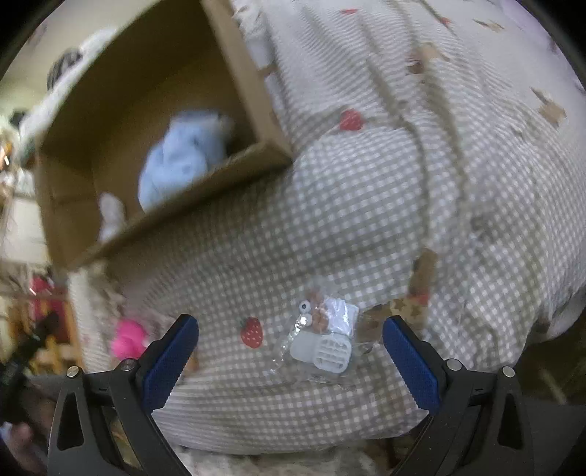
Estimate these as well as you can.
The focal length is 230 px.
The distance from the camera to the bed seen at (440,183) is 11 centimeters.
The distance from the camera to the point at (215,79) is 17 centimeters.
The distance from the camera to the point at (324,419) is 13 centimeters.
The distance from the camera to the point at (258,312) is 16 centimeters.
The distance from the camera to the point at (120,233) is 12 centimeters.
The distance from the camera to the point at (449,282) is 11 centimeters.
Along the camera's viewing axis, the point at (305,302) is 15 centimeters out.
Seen from the camera, the point at (308,177) lies at a depth of 14 centimeters.
